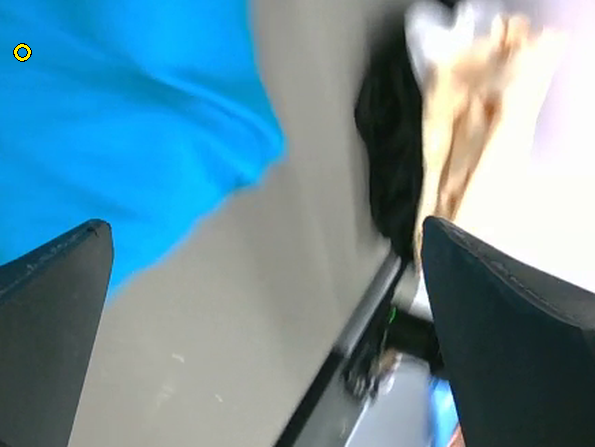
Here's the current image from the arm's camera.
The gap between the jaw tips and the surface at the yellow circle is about 4.9 inches.
